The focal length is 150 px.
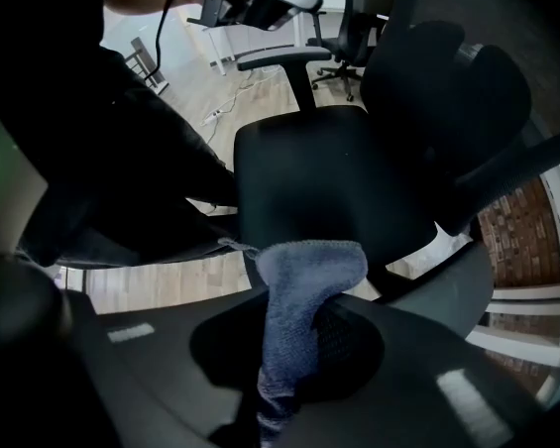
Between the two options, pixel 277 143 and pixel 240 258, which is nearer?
pixel 277 143

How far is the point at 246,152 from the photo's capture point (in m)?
0.395

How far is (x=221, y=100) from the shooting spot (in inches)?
51.39

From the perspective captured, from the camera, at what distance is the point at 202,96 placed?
4.705ft

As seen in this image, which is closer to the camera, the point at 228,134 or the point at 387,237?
the point at 387,237

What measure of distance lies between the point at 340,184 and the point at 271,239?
0.199 meters

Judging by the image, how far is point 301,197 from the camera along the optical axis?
0.329m

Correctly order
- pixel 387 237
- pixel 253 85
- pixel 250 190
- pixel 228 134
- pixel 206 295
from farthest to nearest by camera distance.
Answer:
pixel 253 85 → pixel 228 134 → pixel 206 295 → pixel 250 190 → pixel 387 237

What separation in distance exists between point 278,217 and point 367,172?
0.787 feet

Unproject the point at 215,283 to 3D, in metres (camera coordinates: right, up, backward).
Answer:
(-0.400, -0.371, -0.867)

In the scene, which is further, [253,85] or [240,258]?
[253,85]

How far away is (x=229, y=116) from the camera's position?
3.876 ft

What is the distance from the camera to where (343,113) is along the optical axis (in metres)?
0.376

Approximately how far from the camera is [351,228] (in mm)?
288

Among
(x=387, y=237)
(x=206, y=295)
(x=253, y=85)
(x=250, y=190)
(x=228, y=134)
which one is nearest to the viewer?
(x=387, y=237)

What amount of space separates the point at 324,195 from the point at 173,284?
1.155 m

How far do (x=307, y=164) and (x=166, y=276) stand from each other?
1212mm

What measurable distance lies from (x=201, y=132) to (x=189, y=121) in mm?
362

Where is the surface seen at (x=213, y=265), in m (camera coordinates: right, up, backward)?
(-0.419, -0.260, -0.899)

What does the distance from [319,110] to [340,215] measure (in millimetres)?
358

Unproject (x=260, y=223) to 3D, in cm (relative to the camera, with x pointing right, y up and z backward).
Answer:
(-4.4, 0.1, -33.3)

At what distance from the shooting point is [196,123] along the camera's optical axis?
49.37 inches

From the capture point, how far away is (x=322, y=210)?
31.2cm
